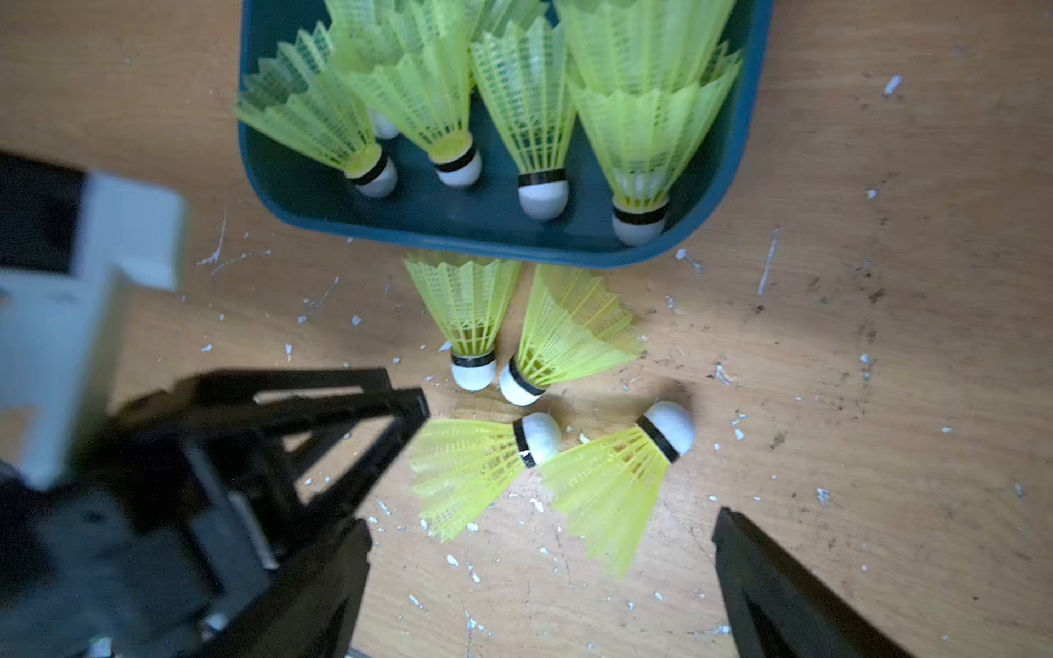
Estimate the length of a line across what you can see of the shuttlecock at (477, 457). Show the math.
Real size ≈ 5.0 cm
Edge pixels: (446, 419), (504, 490)
Apparent size = √((504 - 446)² + (490 - 419)²) = 92 px
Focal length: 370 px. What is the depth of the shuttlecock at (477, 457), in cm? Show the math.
Depth = focal length · real size / apparent size = 370 · 5.0 / 92 = 20.1 cm
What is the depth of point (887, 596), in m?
0.177
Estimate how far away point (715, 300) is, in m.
0.191
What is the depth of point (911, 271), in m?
0.167
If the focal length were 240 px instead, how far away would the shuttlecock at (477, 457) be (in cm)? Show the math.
Depth = focal length · real size / apparent size = 240 · 5.0 / 92 = 13.0 cm
